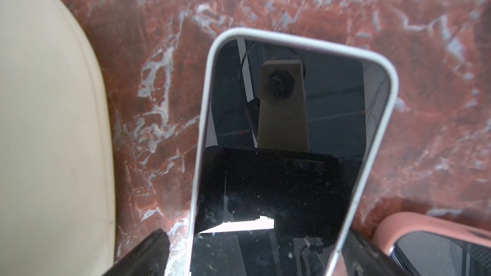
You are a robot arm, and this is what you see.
in-plane offset from the tool axis to the white-cased phone @ [282, 109] (centimetres; use signs: + is right and down): [1.2, -5.9]
the white-cased phone @ [282, 109] axial distance ahead of gripper (centimetres): 1.7
fingertip distance (the pink case @ [451, 250]) (centimetres): 9.1
